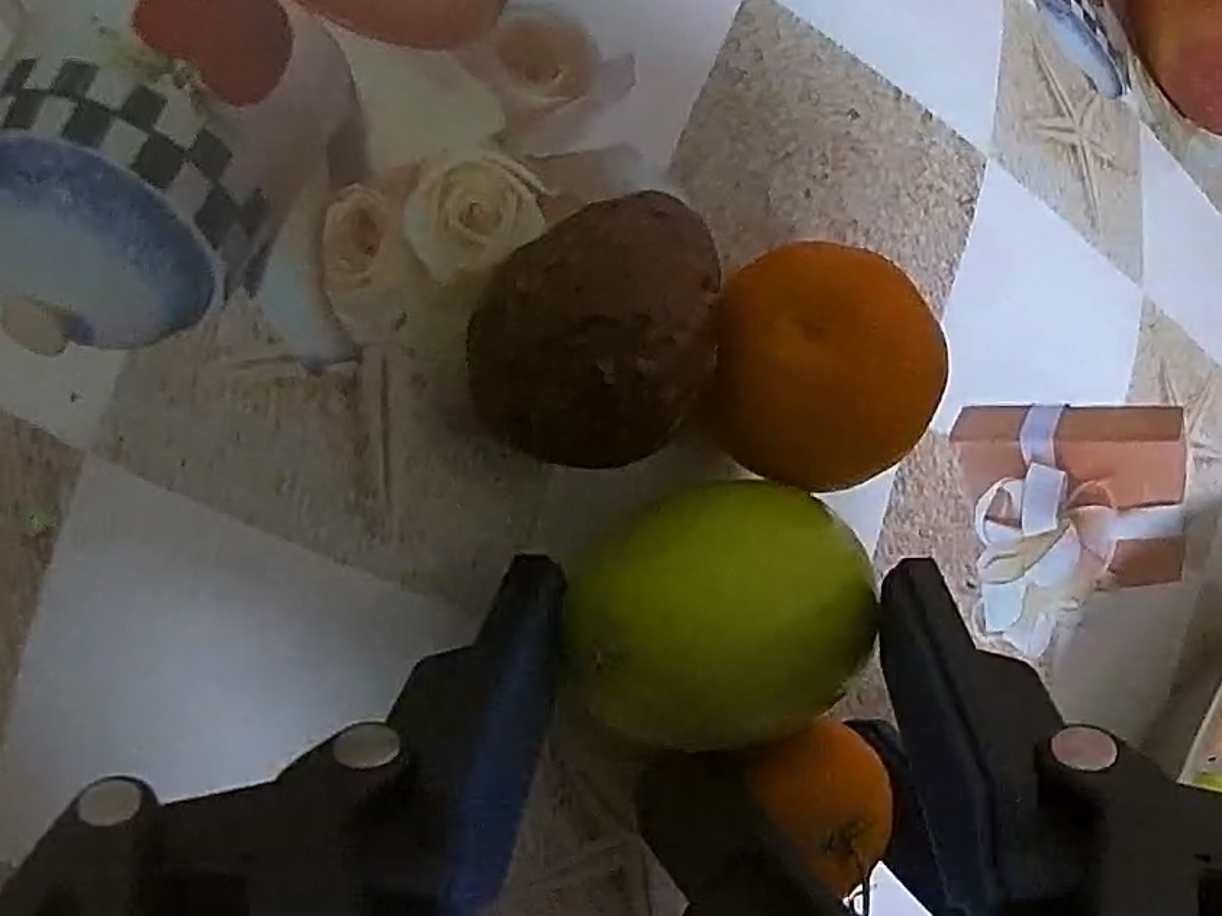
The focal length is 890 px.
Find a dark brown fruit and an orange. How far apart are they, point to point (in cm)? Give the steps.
Dark brown fruit: pixel (589, 347), depth ≈ 11.0 cm
Orange: pixel (829, 379), depth ≈ 12.6 cm
Offset across the image ≈ 3.2 cm
Depth offset = 12.6 − 11.0 = 1.6 cm
Distance = √(offset across the image² + depth offset²) = √(3.2² + 1.6²) = 3.6 cm
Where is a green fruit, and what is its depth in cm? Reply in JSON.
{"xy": [716, 622], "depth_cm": 10.3}
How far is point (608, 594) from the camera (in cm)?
10.3
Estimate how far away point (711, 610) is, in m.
0.103
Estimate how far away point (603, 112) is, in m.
0.145
